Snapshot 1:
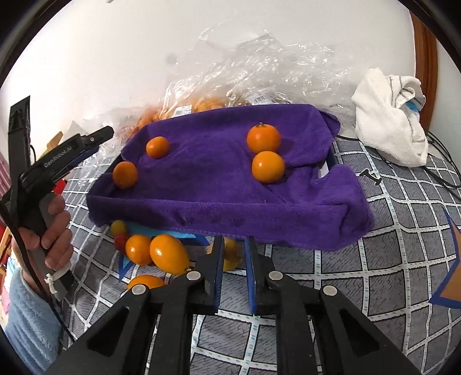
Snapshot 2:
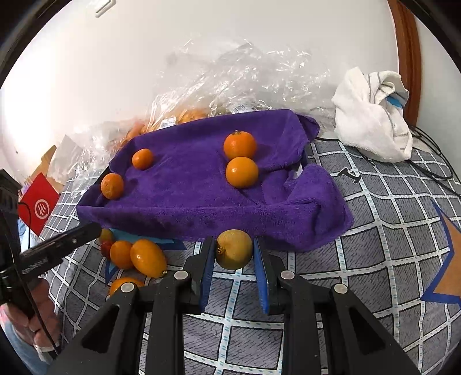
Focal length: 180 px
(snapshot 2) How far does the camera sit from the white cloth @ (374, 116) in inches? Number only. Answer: 5.9
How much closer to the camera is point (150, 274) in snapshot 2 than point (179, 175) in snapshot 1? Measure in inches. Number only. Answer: 3.8
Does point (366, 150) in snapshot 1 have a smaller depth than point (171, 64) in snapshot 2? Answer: yes
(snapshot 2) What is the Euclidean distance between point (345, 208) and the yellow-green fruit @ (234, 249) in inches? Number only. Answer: 4.4
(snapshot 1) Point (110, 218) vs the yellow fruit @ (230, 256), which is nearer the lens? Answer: yellow fruit @ (230, 256)
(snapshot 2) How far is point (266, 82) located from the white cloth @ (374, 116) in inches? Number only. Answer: 9.3
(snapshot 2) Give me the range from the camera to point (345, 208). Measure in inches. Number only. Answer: 5.6
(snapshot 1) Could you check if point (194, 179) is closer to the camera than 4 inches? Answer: no
